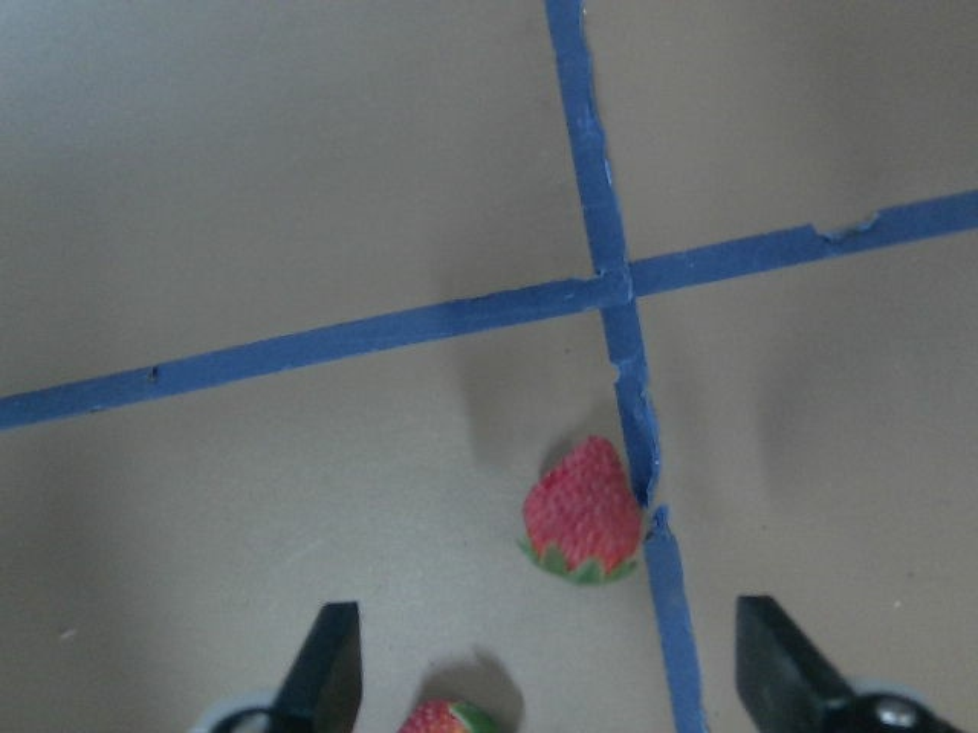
camera frame is x right, y down, z forward. where is the blue tape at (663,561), in inches? Answer: (1.9, 2.2, 7.9)
